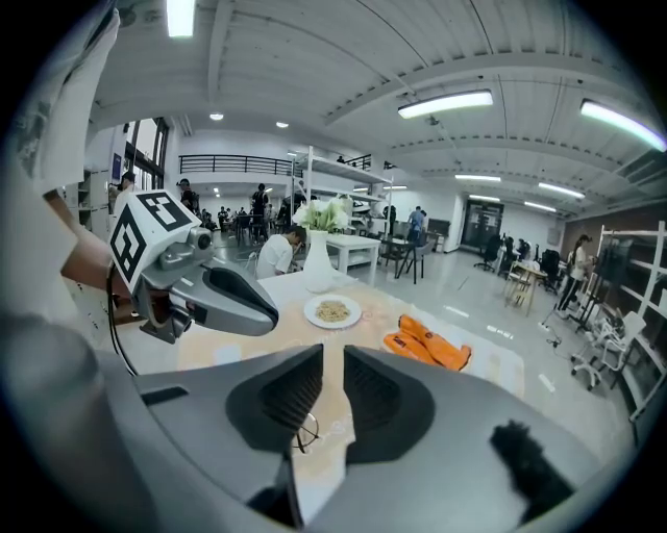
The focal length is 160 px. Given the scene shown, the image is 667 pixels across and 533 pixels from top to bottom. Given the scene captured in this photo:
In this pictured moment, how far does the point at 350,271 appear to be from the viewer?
306.2 cm

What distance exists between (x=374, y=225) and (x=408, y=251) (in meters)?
0.96

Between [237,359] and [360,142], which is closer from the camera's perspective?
[237,359]

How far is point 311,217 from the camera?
1.557 ft

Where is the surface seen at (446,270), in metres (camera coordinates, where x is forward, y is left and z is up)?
(3.387, -2.673, -0.048)

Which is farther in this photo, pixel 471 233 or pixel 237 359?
pixel 471 233

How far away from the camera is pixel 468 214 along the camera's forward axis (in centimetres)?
492.0

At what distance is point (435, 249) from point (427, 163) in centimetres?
293.2

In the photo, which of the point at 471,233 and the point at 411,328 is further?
the point at 471,233

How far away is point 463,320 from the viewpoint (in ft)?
5.31

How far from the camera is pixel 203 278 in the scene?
0.425 feet

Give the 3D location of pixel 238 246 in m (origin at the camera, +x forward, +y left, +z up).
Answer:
(3.590, 2.554, 0.565)

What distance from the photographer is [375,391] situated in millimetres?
71

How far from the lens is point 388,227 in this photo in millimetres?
3318

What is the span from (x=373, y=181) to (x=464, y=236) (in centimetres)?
481.4

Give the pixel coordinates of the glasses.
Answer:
(303, 431)

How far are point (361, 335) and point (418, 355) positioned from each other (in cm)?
13.8

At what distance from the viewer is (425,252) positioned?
8.339ft
